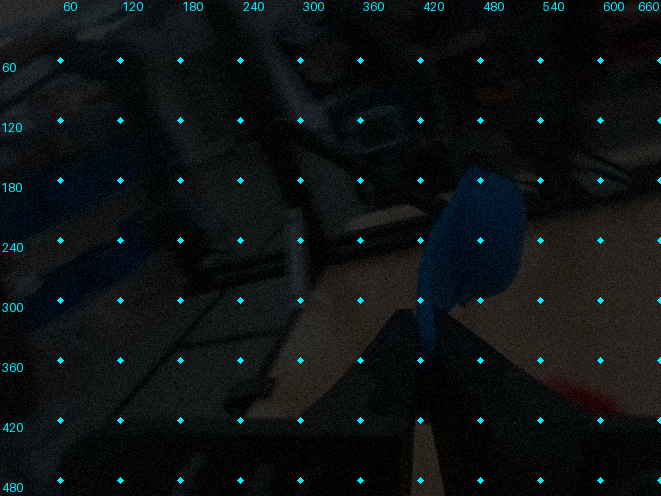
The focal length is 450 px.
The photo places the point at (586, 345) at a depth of 35.8 centimeters.
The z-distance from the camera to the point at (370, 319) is 52.4 centimeters.
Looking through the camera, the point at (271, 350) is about 55.0 centimeters away.
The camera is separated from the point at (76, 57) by 63.2 centimeters.
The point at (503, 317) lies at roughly 43.2 centimeters from the camera.
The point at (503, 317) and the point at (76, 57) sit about 64.1 centimeters from each other.
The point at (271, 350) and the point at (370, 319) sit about 12.8 centimeters from each other.
